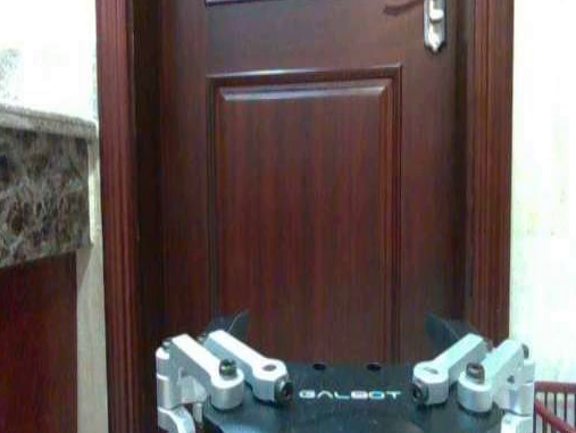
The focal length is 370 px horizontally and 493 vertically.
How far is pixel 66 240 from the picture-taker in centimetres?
76.0

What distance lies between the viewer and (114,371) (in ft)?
2.71

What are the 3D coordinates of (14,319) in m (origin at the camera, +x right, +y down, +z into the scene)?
(-0.489, 0.138, 0.706)

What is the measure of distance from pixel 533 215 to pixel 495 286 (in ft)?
0.38

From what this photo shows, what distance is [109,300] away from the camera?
82.0 cm

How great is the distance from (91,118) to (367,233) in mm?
618

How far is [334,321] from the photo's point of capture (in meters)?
0.82

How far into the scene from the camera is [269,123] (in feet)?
2.71

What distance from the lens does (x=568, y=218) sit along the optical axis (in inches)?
23.61

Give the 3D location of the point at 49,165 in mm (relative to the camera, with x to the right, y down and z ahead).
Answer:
(-441, -72, 718)

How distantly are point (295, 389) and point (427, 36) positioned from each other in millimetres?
726

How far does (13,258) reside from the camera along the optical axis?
0.66 m

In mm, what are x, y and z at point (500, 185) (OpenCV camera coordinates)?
(368, -39, 606)

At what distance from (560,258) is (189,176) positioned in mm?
767

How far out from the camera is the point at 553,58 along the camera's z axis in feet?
1.94

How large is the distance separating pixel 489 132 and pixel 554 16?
0.19m

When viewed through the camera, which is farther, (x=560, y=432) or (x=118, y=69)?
(x=118, y=69)

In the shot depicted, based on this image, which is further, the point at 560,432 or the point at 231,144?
the point at 231,144

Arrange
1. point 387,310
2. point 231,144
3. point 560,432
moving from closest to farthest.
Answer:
point 560,432 → point 387,310 → point 231,144

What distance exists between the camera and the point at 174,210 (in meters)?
0.89

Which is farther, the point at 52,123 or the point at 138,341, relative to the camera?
the point at 138,341

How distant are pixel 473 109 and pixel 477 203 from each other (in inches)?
5.02

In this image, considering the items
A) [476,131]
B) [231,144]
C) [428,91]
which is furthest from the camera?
[231,144]
